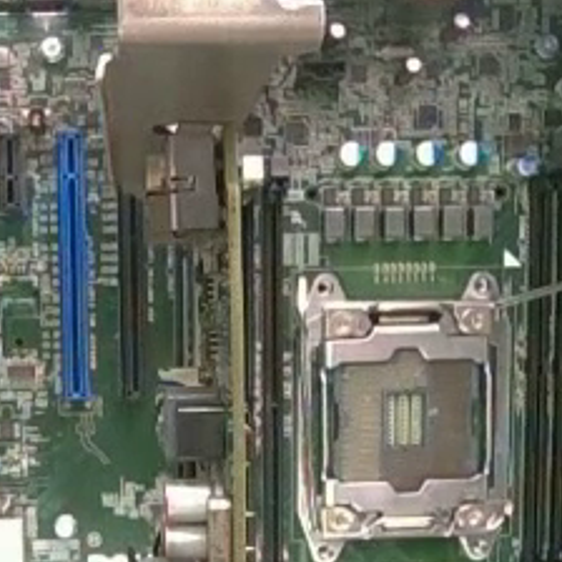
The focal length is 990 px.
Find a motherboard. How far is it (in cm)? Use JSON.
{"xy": [1, 362], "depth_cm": 34.7}
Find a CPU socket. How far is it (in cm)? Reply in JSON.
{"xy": [402, 387], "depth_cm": 34.9}
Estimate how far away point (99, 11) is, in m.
0.34
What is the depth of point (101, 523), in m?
0.35
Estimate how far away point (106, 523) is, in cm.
35.3
